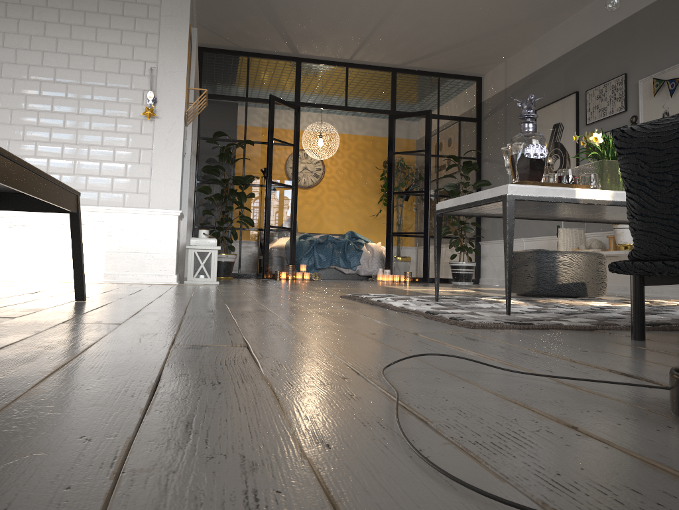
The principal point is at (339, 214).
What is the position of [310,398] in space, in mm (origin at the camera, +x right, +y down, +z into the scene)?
(-38, 244, 782)

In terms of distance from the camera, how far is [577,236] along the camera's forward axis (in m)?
5.99

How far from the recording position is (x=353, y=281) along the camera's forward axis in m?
7.39

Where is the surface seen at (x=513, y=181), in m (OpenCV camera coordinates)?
(0.71, -0.14, 2.40)

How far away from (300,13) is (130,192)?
309 cm

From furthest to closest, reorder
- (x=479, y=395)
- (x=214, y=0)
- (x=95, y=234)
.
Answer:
(x=214, y=0), (x=95, y=234), (x=479, y=395)

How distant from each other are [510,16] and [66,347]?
6.37m

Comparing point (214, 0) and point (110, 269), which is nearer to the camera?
point (110, 269)

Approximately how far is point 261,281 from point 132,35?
2906mm

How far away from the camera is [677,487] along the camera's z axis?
1.60 feet

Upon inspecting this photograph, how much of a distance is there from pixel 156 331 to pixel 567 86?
6084 millimetres

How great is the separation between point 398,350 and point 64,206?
152 centimetres

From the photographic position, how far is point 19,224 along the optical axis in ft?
14.7

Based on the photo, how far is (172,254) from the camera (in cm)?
472

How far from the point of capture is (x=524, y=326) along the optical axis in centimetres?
180

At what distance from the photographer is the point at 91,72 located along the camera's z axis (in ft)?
15.3

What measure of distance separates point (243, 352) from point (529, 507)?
0.82m

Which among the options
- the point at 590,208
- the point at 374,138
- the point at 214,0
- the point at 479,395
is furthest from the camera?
the point at 374,138

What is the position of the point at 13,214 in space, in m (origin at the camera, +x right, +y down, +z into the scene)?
(-2.49, 0.00, 4.48)

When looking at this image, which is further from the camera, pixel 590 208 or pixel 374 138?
pixel 374 138

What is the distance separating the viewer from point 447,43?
7.33 meters

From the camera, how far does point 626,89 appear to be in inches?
218

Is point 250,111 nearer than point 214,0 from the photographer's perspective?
No
